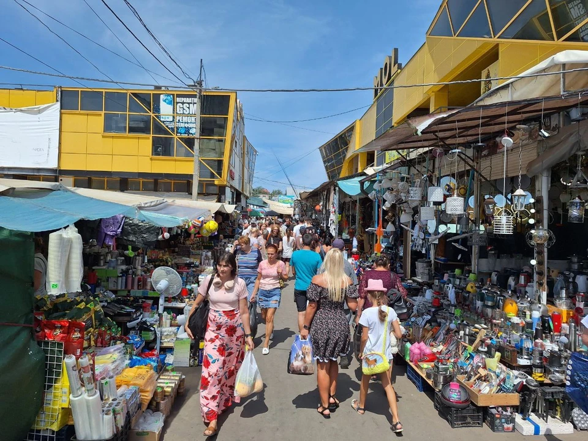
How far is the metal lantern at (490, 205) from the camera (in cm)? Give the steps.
Edge pixels: (489, 195), (489, 215)
Real span ≈ 27.3 cm
Span in the image = 215 - 195 = 20 px
Focal length ≈ 390 px
Depth = focal length · real span / span in the image = 390 · 27.3 / 20 = 532.4 cm
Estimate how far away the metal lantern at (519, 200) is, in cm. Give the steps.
Edge pixels: (517, 188), (522, 210)
Real span ≈ 26.4 cm
Span in the image = √((522 - 517)² + (210 - 188)²) = 23 px
Depth = focal length · real span / span in the image = 390 · 26.4 / 23 = 447.7 cm
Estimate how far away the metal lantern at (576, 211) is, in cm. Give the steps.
Edge pixels: (577, 195), (576, 223)
Real span ≈ 31.8 cm
Span in the image = √((577 - 576)² + (223 - 195)²) = 28 px
Depth = focal length · real span / span in the image = 390 · 31.8 / 28 = 442.9 cm
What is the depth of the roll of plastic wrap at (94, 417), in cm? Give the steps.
Edge pixels: (94, 390), (102, 438)
Real span ≈ 38.1 cm
Span in the image = √((102 - 94)² + (438 - 390)²) = 49 px
Depth = focal length · real span / span in the image = 390 · 38.1 / 49 = 303.2 cm
